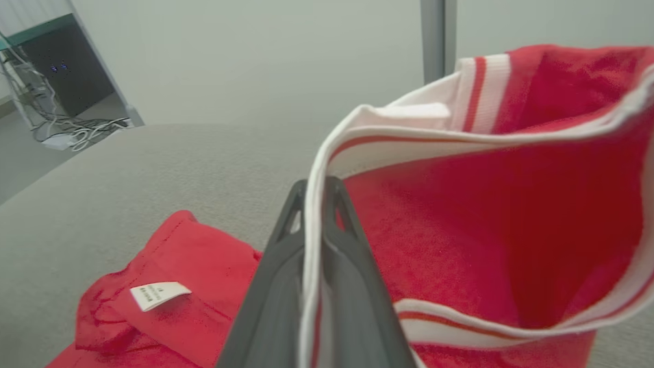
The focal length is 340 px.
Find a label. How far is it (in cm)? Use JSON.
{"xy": [159, 295], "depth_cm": 23.1}
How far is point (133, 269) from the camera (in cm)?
26.6
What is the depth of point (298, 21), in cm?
72.3
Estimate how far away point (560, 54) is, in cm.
10.2
